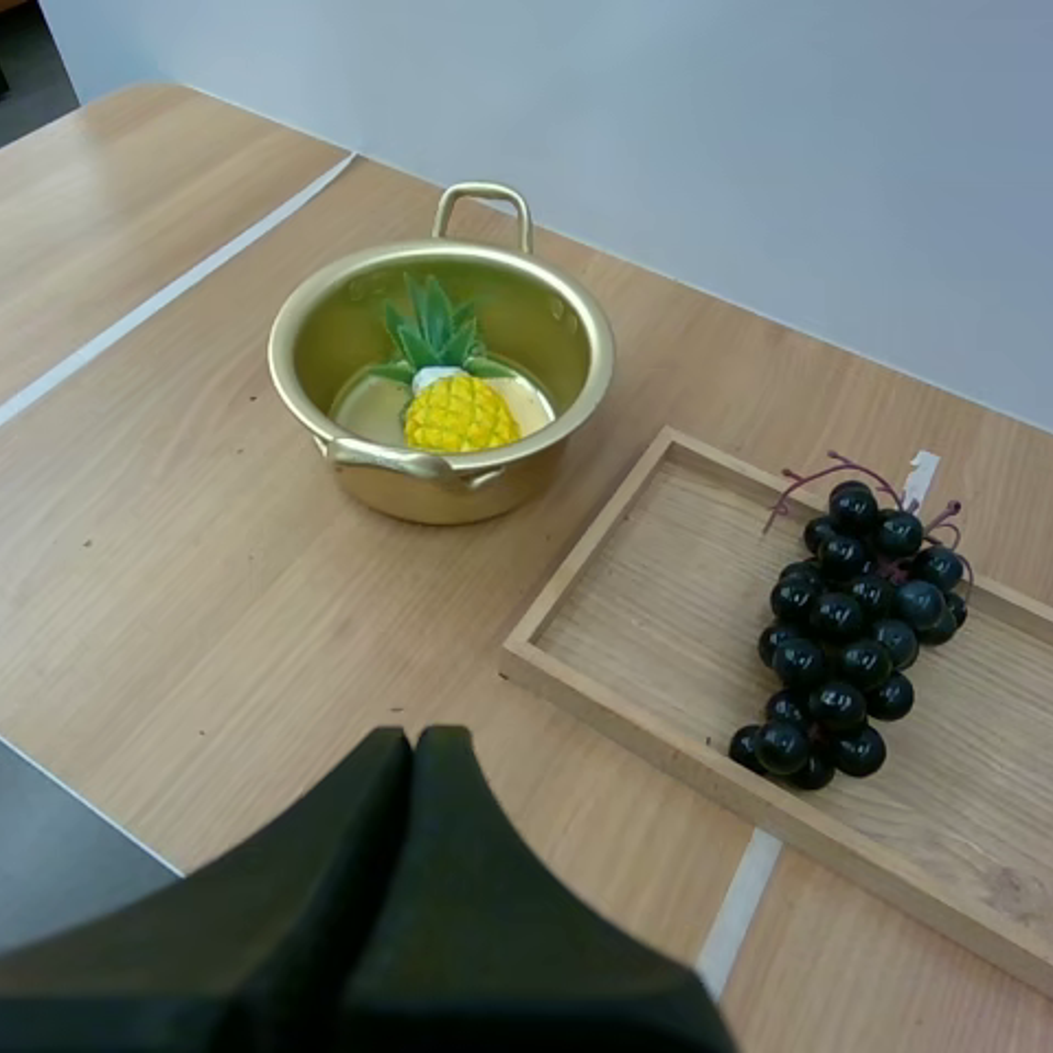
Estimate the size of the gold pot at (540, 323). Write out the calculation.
Actual size: about 15.9 cm
Edge pixels: (371, 250), (537, 493)
Size in pixels = sqrt((537 - 371)^2 + (493 - 250)^2) = 294 px
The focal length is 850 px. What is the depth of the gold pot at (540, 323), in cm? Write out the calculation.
Depth = focal length * actual size / size in pixels = 850 * 15.9 / 294 = 46.0 cm
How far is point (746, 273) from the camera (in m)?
0.531
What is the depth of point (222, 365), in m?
0.494
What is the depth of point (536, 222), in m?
0.592
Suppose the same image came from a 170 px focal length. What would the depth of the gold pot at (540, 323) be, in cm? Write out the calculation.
Depth = focal length * actual size / size in pixels = 170 * 15.9 / 294 = 9.2 cm
